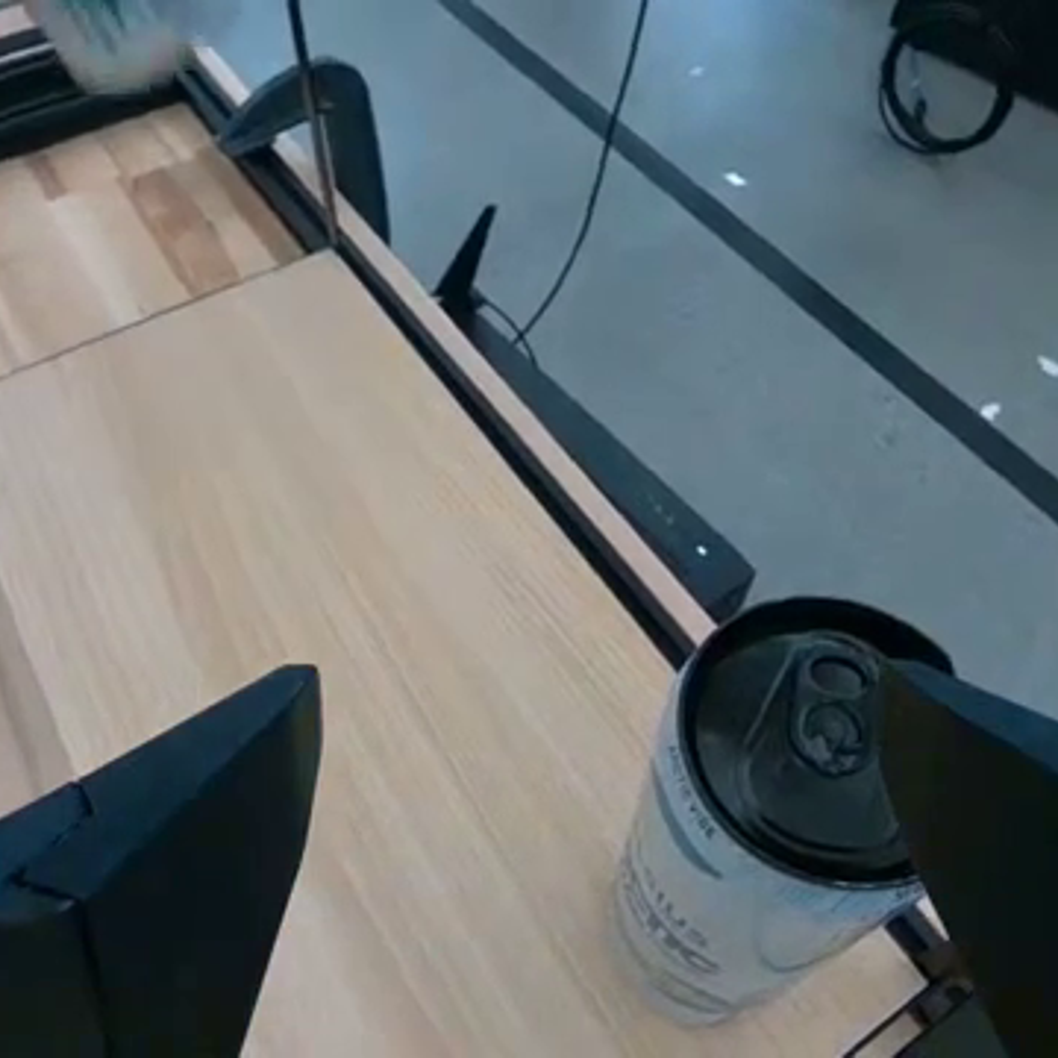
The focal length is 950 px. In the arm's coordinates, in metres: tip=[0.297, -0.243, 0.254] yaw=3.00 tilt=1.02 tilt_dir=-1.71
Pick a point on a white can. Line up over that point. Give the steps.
White can: at (753, 815)
Going straight down, the gripper lands at: (556, 1042)
Error right in the image ≈ 0.028 m
Error up in the image ≈ 0.007 m
Image right, in the arm's axes = (cos(yaw), sin(yaw)) = (cos(3.00), sin(3.00)) = (-0.990, 0.141)
Image up, in the arm's axes = (-sin(yaw), cos(yaw)) = (-0.141, -0.990)
Move = error right * image right + error up * image up = 0.028 * (-0.990, 0.141) + 0.007 * (-0.141, -0.990) = (-0.029, -0.003) m
New position = tip + move = (0.297, -0.243) + (-0.029, -0.003) = (0.268, -0.246) m
Length of the move = sqrt((-0.029)^2 + (-0.003)^2) = 0.029 m
Lined up already (within 0.02 m)? 0.029 >= 0.02, so no
